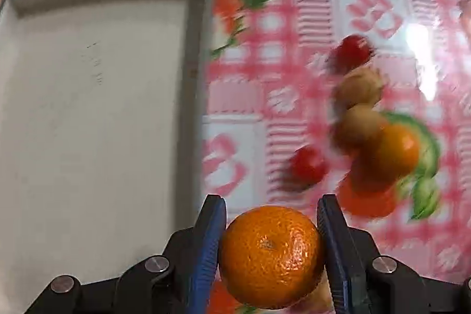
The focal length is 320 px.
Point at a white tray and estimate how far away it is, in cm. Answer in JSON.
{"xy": [84, 151], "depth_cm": 21.1}
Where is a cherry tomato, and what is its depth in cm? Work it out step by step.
Pixel: (310, 168)
Edges: (295, 152), (322, 179)
Apparent span = √((322 − 295)² + (179 − 152)²) = 38 px
Physical span ≈ 2.5 cm
Depth = focal length × physical span ÷ apparent span = 320 × 2.5 ÷ 38 = 21.1 cm
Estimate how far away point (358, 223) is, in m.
0.211
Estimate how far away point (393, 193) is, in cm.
21.6
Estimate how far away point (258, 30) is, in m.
0.241
